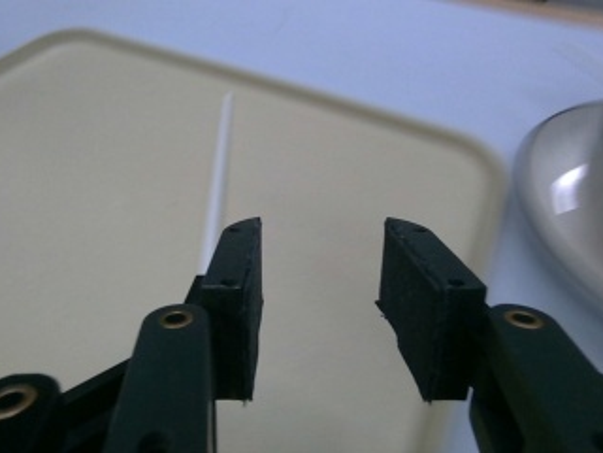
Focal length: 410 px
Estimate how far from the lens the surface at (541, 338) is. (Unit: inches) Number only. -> 2.5
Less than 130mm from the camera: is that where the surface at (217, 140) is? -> No
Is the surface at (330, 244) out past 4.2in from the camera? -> Yes
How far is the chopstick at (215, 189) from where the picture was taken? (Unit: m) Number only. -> 0.237
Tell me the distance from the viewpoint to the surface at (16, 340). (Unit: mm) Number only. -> 177
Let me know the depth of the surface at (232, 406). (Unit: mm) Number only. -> 161
